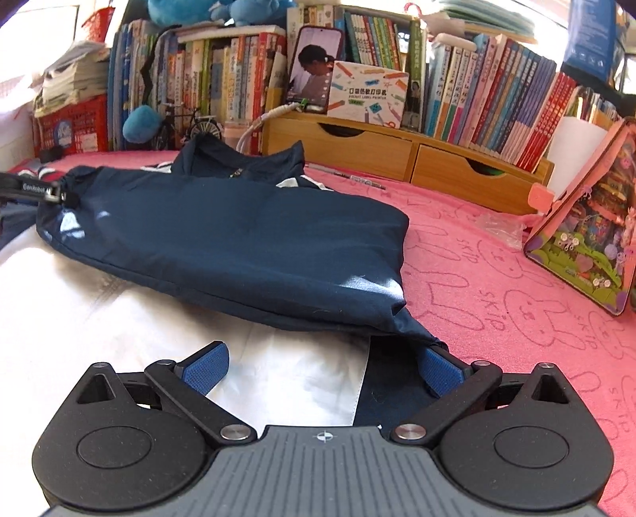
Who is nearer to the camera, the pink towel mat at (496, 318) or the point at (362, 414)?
The point at (362, 414).
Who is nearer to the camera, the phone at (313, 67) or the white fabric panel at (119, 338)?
The white fabric panel.
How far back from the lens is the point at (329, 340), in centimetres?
16.7 cm.
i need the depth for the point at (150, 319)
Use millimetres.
159 mm.
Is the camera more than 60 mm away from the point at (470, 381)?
Yes.
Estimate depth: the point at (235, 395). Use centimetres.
13.5 cm.
